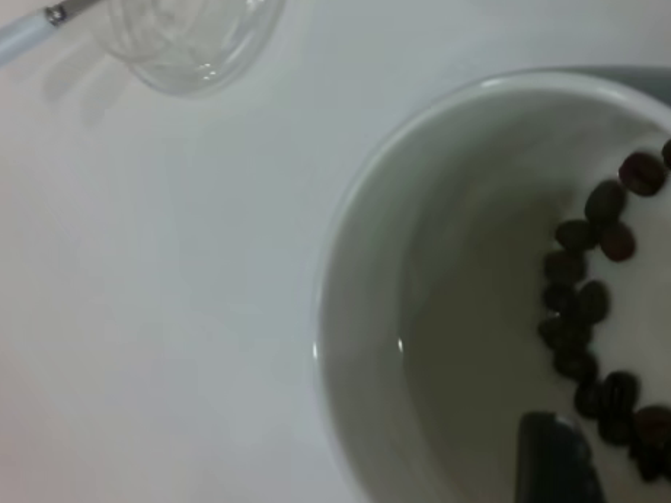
<question>How far back from the lens is the spot at (x=574, y=25)?</question>
<answer>around 216mm</answer>
<question>which one is more distant the spot at (x=26, y=295) or the spot at (x=473, y=77)</question>
<answer>the spot at (x=26, y=295)</answer>
<question>Range to the spot at (x=192, y=48)?</question>
<answer>around 314mm</answer>
